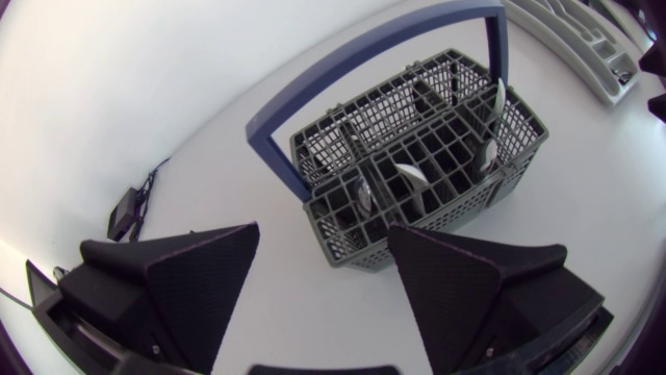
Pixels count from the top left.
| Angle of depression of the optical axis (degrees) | 56 |
